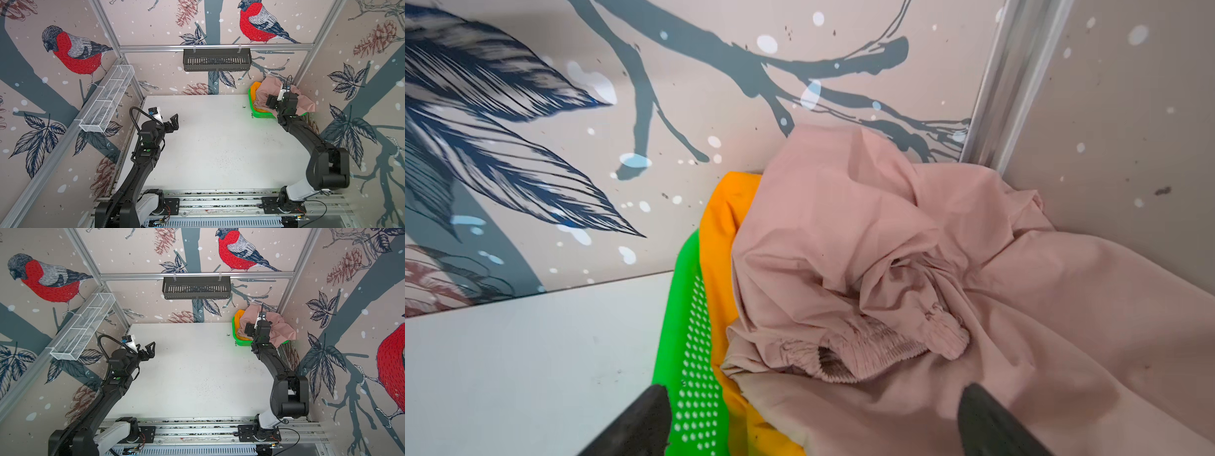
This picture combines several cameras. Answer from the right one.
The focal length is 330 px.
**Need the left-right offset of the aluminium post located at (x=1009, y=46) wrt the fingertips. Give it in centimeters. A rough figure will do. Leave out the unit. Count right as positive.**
20

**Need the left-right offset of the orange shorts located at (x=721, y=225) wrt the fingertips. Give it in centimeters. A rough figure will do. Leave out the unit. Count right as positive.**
-9

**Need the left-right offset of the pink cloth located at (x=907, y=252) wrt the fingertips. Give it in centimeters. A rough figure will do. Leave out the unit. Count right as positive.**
9

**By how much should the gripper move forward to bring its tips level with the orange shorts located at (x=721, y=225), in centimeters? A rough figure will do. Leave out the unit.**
23

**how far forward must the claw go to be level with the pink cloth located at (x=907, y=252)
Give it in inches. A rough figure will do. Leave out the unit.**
8

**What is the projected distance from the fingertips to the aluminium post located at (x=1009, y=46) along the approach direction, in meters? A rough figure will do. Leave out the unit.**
0.30

